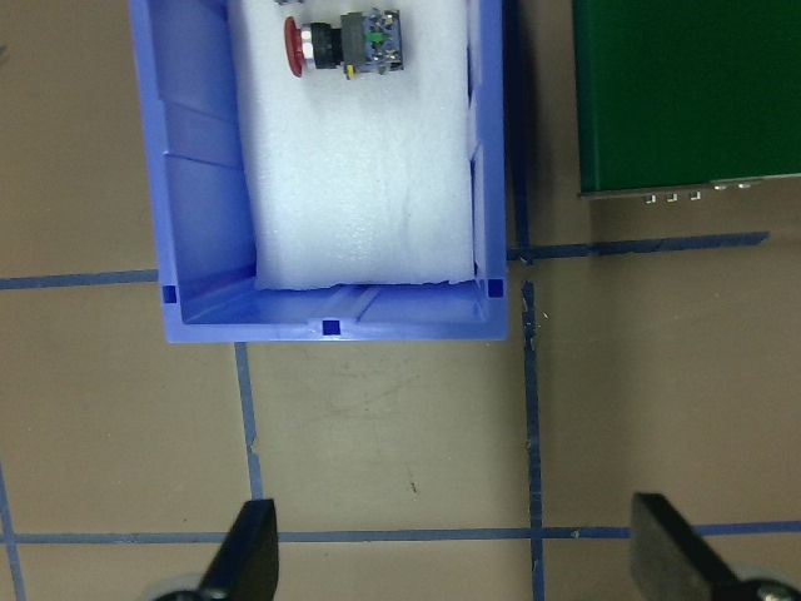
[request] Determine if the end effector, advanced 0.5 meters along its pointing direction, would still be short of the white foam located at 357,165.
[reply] No
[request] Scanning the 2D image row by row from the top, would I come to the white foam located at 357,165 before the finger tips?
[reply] Yes
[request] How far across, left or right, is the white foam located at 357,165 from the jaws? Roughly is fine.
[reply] Left 0.05 meters
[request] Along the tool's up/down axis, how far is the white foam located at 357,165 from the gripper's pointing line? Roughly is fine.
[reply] Up 0.13 meters
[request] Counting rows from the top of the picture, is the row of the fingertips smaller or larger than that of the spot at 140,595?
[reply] Smaller
